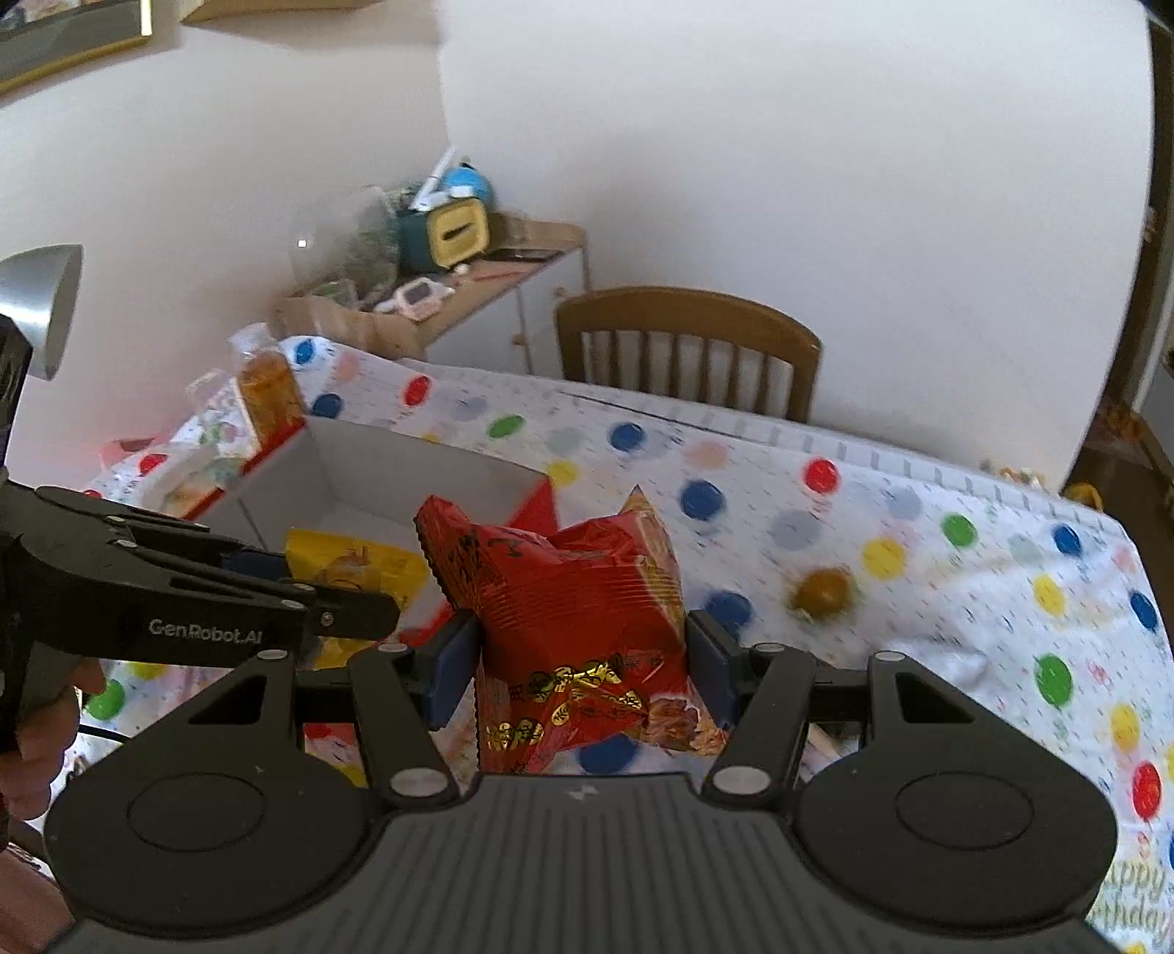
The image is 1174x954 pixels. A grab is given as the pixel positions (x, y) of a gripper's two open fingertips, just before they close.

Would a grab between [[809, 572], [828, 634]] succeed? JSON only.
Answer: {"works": true}

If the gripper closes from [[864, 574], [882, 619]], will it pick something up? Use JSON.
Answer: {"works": false, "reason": "misses"}

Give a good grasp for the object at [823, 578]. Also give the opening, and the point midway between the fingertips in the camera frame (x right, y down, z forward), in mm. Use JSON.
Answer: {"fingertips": [[816, 566], [825, 641]], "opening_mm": 74, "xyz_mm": [184, 86, 391]}

